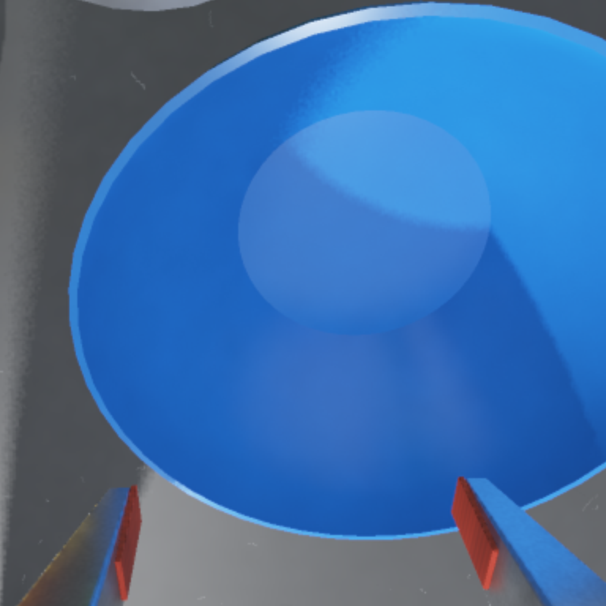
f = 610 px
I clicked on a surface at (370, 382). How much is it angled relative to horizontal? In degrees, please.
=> 50
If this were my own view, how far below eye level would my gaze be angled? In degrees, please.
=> 55
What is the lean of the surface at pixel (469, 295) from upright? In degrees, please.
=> 44
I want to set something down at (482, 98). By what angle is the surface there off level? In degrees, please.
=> 51
